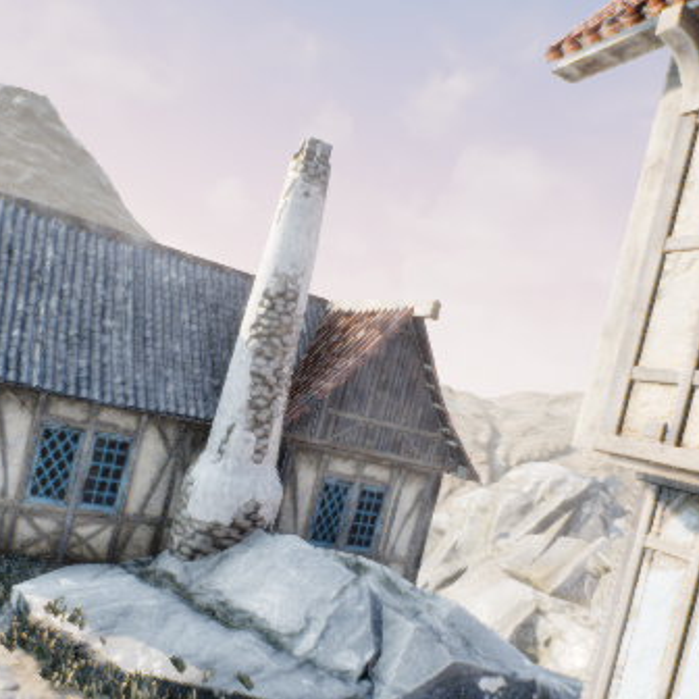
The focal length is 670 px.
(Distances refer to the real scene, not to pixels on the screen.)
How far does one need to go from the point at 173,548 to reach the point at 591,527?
32.4 meters

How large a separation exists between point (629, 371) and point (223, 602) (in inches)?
273

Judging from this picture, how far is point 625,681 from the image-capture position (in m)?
4.93

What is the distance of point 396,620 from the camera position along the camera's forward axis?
29.2ft

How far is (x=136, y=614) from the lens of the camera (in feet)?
28.2

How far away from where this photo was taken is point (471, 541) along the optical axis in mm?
40502

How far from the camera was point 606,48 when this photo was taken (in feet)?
17.9

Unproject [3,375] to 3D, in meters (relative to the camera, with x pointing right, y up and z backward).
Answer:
(-5.21, -0.41, -9.35)

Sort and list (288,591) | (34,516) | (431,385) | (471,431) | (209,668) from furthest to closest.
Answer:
(471,431)
(431,385)
(34,516)
(288,591)
(209,668)

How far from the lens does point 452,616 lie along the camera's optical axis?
910 centimetres

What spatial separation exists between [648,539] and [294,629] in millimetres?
5328

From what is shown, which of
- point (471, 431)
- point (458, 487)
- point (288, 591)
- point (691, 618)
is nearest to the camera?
point (691, 618)

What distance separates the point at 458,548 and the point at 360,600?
3302 centimetres

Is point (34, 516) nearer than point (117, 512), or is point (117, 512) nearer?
point (34, 516)

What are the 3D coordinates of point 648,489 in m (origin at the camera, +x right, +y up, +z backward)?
(2.17, -1.08, -5.21)

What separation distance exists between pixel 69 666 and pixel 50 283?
6.53 metres

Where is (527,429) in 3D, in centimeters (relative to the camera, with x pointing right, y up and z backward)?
(1688, -824, -6780)

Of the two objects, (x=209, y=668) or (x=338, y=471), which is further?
(x=338, y=471)

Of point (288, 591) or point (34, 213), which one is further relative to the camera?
point (34, 213)

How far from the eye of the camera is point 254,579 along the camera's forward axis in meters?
9.68

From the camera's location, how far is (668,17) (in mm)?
4881

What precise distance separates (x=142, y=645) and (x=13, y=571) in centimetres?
311

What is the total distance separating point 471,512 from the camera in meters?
42.7
